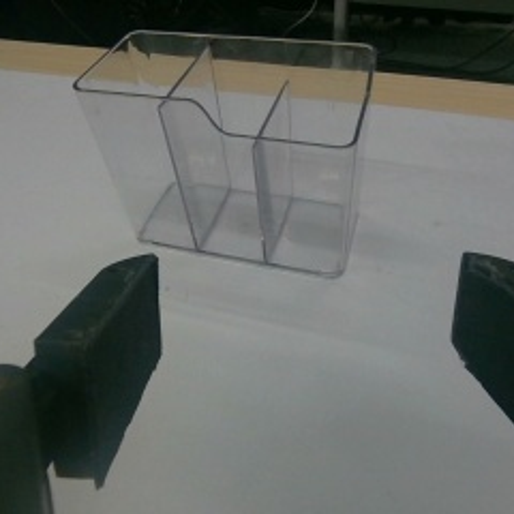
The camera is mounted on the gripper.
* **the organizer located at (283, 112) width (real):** 0.12 m.
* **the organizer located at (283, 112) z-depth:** 0.24 m.
